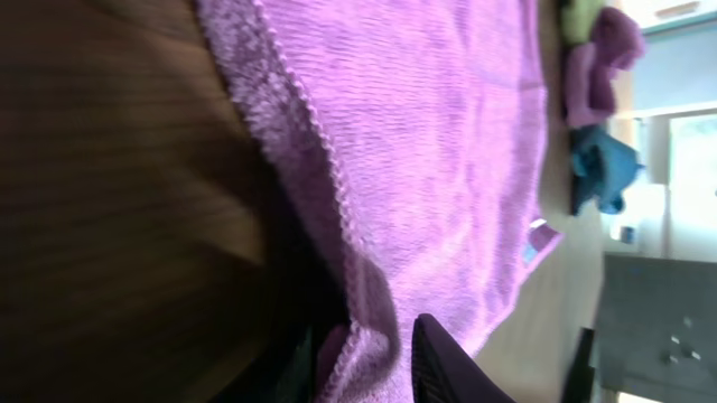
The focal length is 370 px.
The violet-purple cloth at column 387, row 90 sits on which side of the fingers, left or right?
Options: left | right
right
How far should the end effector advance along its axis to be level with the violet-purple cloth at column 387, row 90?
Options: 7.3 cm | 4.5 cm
7.3 cm
